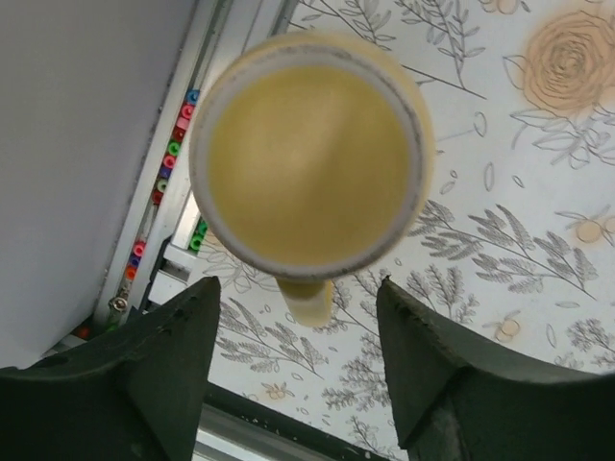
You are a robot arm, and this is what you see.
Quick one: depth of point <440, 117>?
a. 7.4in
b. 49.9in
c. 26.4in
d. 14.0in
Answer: a
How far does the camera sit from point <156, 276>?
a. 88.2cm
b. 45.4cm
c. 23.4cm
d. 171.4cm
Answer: c
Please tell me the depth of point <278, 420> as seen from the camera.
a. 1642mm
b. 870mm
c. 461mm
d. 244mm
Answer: d
